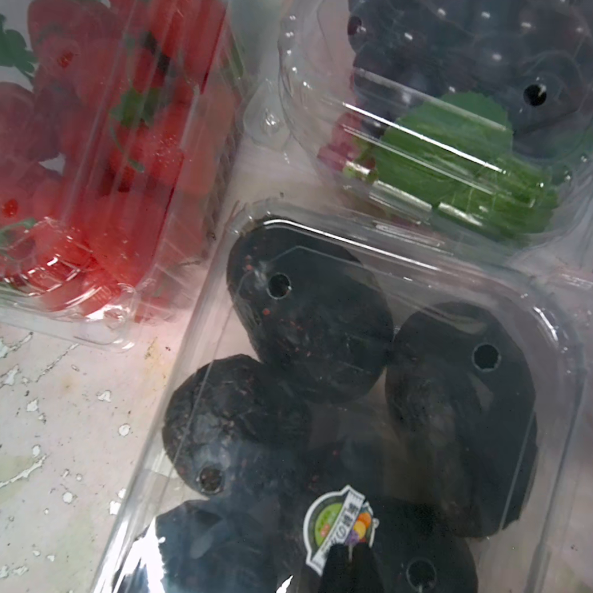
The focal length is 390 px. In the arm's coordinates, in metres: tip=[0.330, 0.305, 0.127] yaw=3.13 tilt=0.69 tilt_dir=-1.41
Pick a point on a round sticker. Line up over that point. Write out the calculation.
Round sticker: pixel (339, 521)
Spot straight below the gripper: (356, 528)
Error right in the image: about -0.005 m
Error up in the image: about 0.002 m
Image right, in the arm's axes = (cos(yaw), sin(yaw)) = (cos(3.13), sin(3.13)) = (-1.000, 0.012)
Image up, in the arm's axes = (-sin(yaw), cos(yaw)) = (-0.012, -1.000)
Move = error right * image right + error up * image up = -0.005 * (-1.000, 0.012) + 0.002 * (-0.012, -1.000) = (0.005, -0.002) m
Goal = tip + move = (0.330, 0.305) + (0.005, -0.002) = (0.335, 0.303) m
Distance to move = sqrt(0.005^2 + (-0.002)^2) = 0.005 m
Lined up before the move (within 0.02 m)? 0.005 < 0.02, so yes
